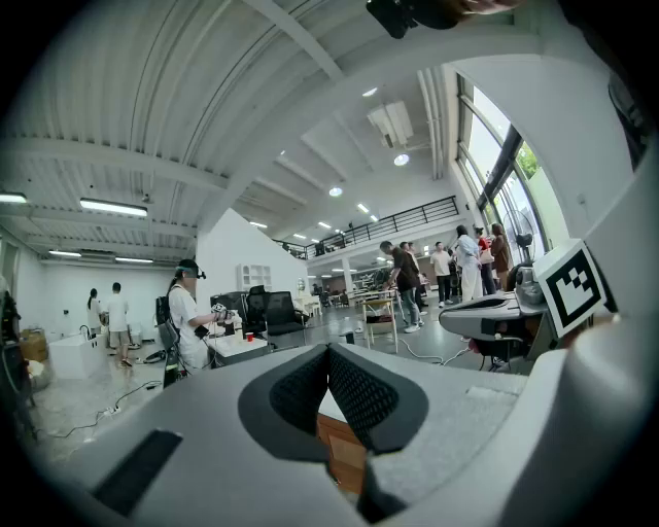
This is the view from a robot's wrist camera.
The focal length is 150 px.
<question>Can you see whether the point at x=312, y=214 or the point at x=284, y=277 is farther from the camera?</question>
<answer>The point at x=312, y=214.</answer>
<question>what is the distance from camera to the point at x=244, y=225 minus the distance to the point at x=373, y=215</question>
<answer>Roughly -2.09 m.</answer>
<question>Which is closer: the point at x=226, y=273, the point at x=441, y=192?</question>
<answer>The point at x=226, y=273.</answer>
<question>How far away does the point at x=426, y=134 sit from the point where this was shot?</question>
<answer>Roughly 3.65 m.</answer>
